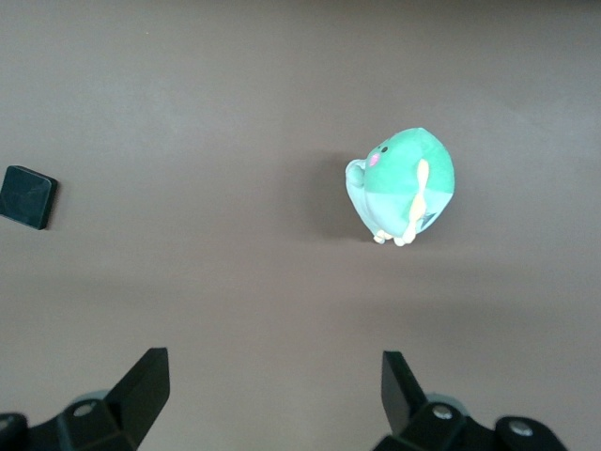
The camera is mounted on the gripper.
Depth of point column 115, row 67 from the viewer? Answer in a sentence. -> I'd estimate 55.6 centimetres.
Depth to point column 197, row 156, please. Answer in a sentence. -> Point column 197, row 156 sits about 57.2 centimetres away.
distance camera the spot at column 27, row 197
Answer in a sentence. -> The depth is 57.2 centimetres.
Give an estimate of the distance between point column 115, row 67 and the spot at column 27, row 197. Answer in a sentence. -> It's about 24.9 centimetres.
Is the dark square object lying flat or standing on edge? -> It is lying flat on the surface.
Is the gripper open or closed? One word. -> Open
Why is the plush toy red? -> It's not red; it's mint green.
